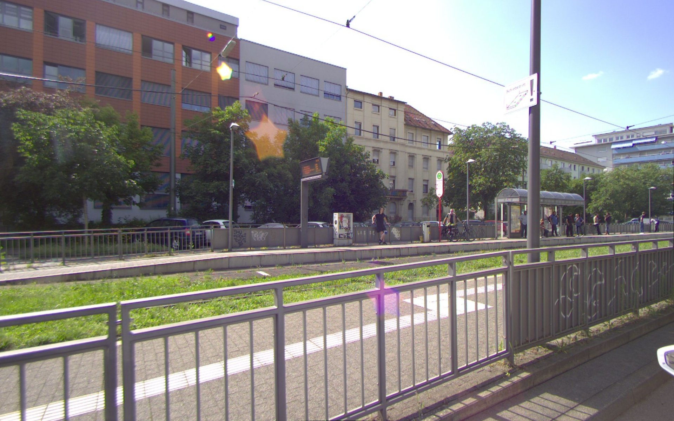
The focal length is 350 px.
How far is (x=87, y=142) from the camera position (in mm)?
16304

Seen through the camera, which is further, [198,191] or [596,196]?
[596,196]

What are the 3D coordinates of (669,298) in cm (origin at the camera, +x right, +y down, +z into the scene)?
(483, 121, 506)

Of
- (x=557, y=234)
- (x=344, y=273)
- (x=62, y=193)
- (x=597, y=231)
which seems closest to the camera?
(x=344, y=273)

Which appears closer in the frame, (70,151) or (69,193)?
(70,151)

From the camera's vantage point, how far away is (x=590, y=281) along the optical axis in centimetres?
386

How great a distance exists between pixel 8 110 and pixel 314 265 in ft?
61.2

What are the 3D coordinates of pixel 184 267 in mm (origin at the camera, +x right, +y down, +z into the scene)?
(-4433, 1506, 9894)

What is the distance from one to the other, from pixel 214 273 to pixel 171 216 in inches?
670

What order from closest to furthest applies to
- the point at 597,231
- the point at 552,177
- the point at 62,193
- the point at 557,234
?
the point at 62,193 < the point at 557,234 < the point at 597,231 < the point at 552,177

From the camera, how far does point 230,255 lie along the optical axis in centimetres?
1057

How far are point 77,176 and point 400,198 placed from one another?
39727 millimetres

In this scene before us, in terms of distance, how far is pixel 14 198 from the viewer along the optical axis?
60.1 ft

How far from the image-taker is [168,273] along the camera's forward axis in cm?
885

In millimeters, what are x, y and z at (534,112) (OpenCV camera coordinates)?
(1941, -964, 3439)

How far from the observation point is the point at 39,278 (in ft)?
27.1

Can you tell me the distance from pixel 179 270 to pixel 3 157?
16.4 meters

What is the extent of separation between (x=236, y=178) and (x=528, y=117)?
2146 cm

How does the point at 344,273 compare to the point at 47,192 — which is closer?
the point at 344,273

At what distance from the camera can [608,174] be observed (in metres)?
60.9

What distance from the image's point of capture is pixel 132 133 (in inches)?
869

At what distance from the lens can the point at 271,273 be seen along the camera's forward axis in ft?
29.7

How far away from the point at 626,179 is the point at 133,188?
72.9 m
